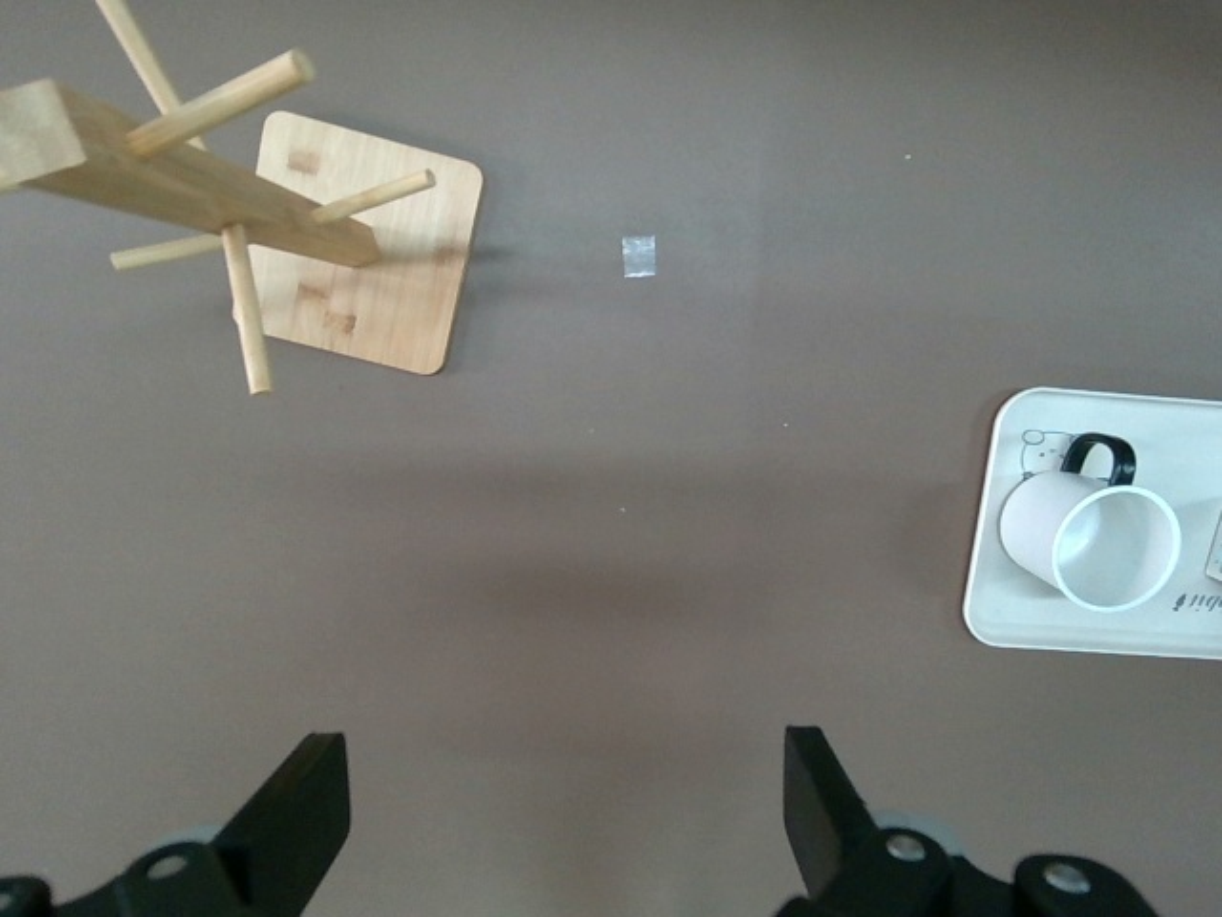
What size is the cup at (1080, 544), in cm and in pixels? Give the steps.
Real size ≈ 9.4 cm
Endpoints: (1040, 578), (1146, 490)
Size in pixels = sqrt((1146 - 1040)^2 + (578 - 490)^2) = 138 px
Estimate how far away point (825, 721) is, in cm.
63.9
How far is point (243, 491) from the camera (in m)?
0.586
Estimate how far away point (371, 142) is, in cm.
53.6
